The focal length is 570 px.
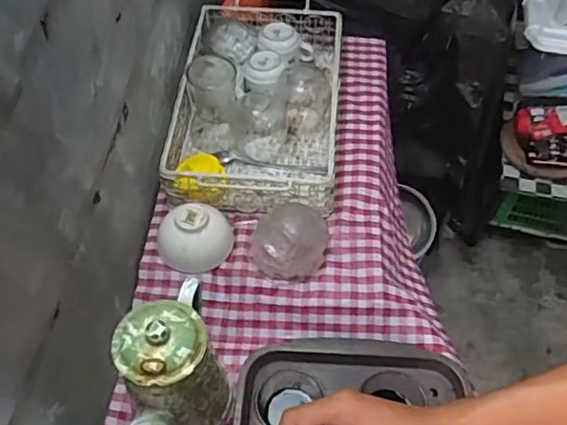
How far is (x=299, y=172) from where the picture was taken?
938 millimetres

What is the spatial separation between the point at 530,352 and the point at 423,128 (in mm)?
716

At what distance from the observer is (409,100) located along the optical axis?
1.318 m

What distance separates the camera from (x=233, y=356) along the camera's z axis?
0.782 m

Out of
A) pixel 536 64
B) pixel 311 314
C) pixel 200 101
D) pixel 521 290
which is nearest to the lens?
pixel 311 314

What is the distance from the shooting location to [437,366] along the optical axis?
0.765 meters

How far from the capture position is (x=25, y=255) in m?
0.507

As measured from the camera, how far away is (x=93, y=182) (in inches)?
25.70

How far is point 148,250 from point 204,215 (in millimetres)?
109

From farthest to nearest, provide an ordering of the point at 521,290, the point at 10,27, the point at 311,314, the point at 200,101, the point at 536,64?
the point at 521,290, the point at 536,64, the point at 200,101, the point at 311,314, the point at 10,27

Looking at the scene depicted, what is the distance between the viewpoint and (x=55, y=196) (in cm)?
55.7

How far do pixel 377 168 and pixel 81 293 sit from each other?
52.1 cm

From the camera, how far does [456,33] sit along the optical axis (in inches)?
47.32

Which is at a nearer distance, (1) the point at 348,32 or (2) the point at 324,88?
(2) the point at 324,88

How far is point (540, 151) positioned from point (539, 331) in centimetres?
53.5

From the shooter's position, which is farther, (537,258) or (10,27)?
(537,258)

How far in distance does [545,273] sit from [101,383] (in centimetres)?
146.7

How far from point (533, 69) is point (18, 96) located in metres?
1.422

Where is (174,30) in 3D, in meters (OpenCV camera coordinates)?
(-0.180, -0.302, 0.969)

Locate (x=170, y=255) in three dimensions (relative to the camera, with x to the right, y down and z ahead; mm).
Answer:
(-162, 63, 820)

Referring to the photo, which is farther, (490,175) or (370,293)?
(490,175)

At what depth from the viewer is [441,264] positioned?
5.661 ft

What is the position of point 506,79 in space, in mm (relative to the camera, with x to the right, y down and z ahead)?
(625, -370, 1614)
